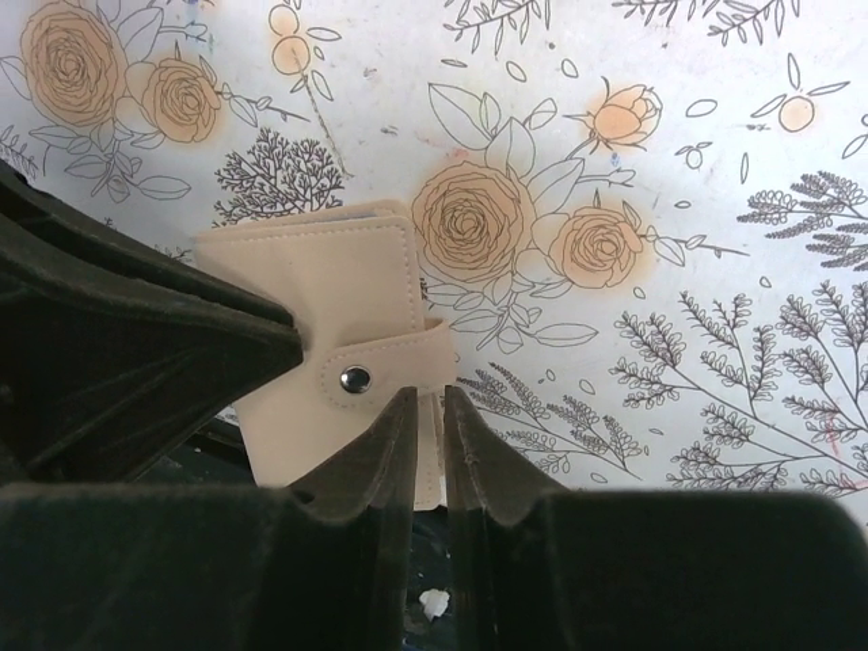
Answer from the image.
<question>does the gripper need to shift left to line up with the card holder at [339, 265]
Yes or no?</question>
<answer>yes</answer>
